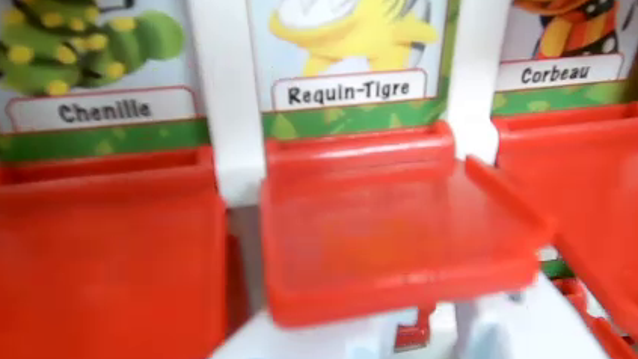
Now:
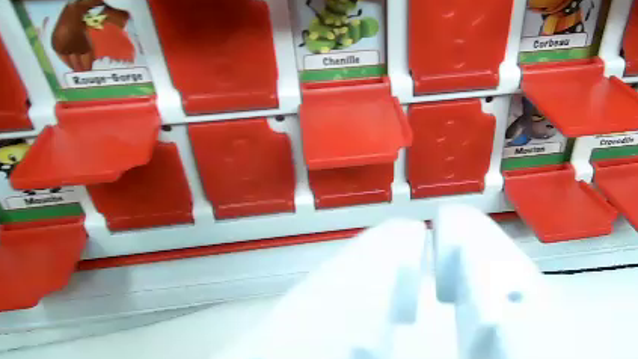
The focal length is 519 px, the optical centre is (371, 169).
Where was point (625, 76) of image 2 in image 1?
out of view
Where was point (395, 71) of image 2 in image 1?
[232, 135]
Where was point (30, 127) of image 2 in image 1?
out of view
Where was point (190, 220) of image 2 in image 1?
out of view
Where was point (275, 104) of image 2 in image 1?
out of view
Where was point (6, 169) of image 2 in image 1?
out of view
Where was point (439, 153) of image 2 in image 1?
hidden
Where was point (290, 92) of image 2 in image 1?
out of view
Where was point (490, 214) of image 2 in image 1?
out of view
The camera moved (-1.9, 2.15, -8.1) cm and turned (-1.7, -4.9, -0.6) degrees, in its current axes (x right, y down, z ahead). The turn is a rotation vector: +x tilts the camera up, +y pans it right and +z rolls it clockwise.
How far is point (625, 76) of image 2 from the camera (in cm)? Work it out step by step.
Same point in image 1: out of view, so can't triangulate
Estimated depth ≈ 16.0 cm
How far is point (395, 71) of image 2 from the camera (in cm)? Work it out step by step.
Same point in image 1: (232, 135)
Lens distortion: small
Without the rotation = (232, 135) rotated by (1.7, 4.9, 0.6) degrees = (279, 119)
Disparity in x = 279 − 395 = -116 px
Pixels from centre = 279 − 371 = -92 px
Depth = (focal length × move right − pixels from centre × move ahead) / disparity = (519 × (-1.9) − (-92) × (-8.1)) / (-116) = (-986.1 − 745.2) / (-116) = -1731.3 / (-116) = 14.9 cm
